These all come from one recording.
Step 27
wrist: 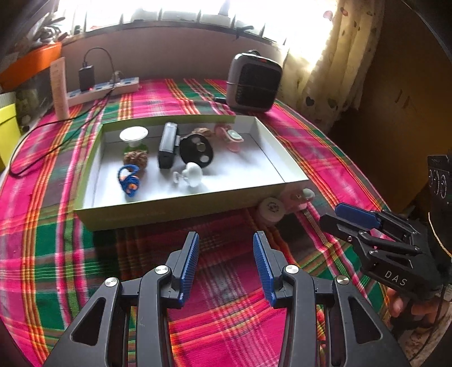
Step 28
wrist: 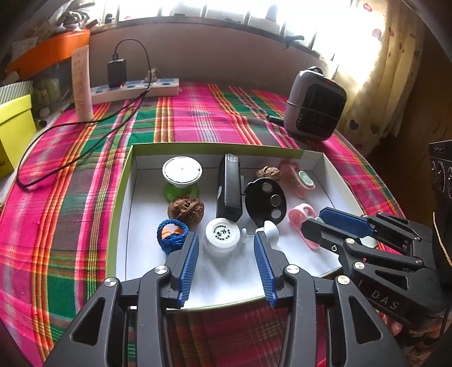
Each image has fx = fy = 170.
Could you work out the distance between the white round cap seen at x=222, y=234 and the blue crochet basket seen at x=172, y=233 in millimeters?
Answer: 37 millimeters
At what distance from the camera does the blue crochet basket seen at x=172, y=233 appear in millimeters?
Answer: 119 millimeters
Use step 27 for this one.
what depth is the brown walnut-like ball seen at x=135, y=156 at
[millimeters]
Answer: 168 millimeters
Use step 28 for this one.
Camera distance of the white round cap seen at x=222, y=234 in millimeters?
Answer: 127 millimeters
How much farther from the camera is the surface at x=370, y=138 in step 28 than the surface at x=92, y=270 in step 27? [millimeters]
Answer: 516 millimeters
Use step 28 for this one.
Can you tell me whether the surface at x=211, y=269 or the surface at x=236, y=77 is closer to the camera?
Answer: the surface at x=211, y=269
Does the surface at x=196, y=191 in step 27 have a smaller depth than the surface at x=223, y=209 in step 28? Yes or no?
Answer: no
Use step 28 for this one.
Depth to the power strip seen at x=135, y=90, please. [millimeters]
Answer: 293 millimeters
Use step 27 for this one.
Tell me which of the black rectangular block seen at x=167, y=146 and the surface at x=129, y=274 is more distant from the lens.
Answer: the black rectangular block seen at x=167, y=146
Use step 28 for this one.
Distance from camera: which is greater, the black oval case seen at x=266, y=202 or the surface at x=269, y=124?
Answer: the surface at x=269, y=124
